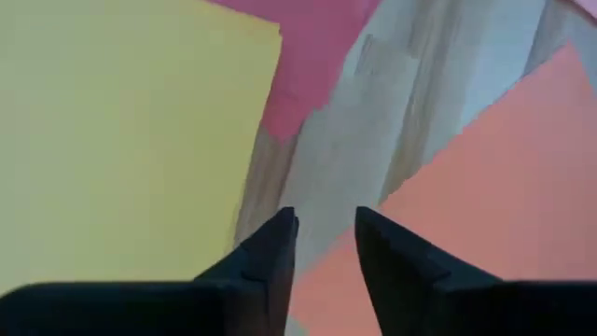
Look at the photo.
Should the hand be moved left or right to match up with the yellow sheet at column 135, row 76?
Left!
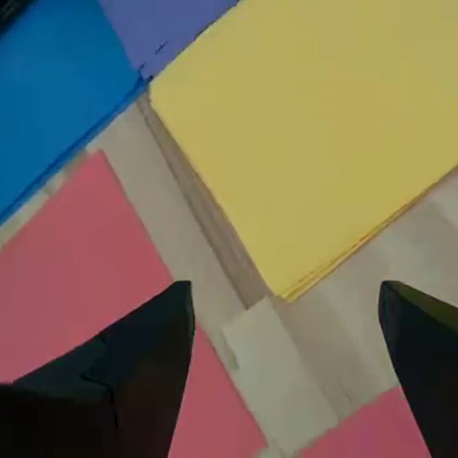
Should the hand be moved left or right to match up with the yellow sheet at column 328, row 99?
Right!
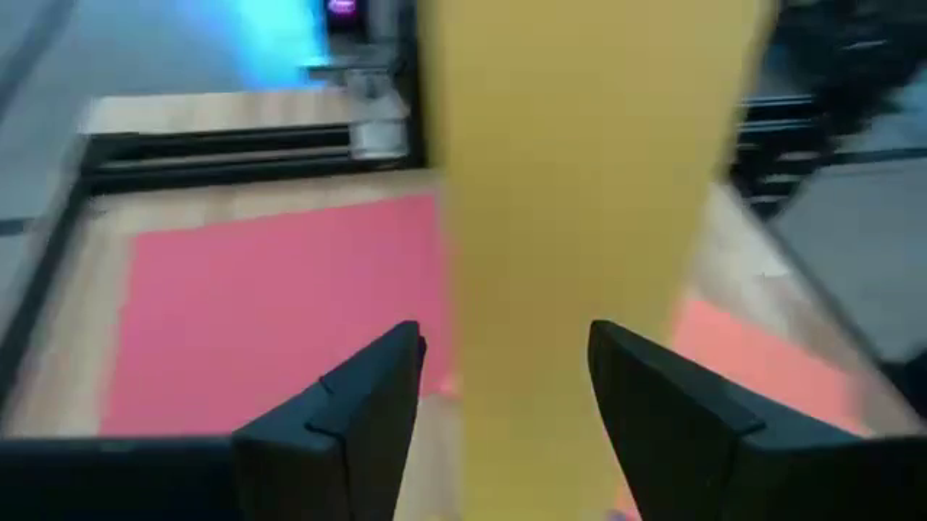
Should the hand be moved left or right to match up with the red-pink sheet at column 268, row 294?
Left!
